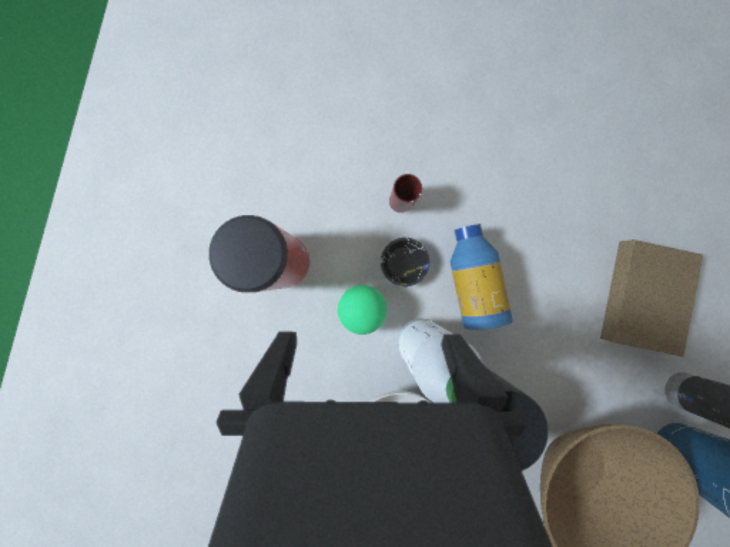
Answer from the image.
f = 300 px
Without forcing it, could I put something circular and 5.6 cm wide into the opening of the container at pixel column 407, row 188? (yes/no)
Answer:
No
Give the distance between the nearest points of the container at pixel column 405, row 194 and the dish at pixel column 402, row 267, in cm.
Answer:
3.3 cm
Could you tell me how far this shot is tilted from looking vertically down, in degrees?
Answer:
1 degree
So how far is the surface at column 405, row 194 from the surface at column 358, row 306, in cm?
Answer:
15.5 cm
